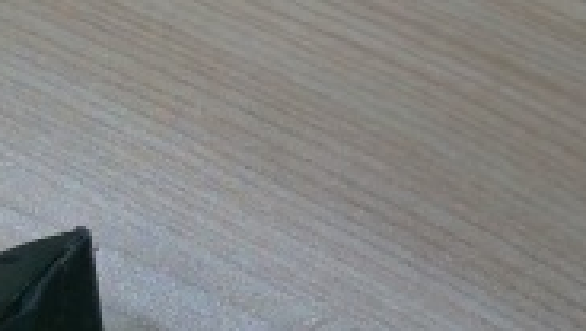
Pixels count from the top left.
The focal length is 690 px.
**What distance is the surface at <122, 141> from the camera at? Round it.**
Close to 12 centimeters.

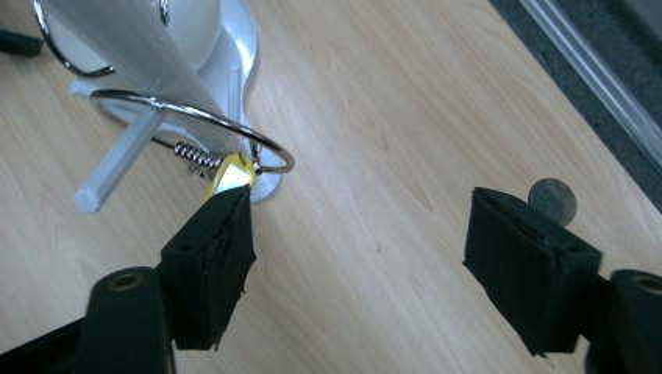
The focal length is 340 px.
**What distance is the surface at <553, 16> from the camera at? Round it.**
Close to 104 centimeters.

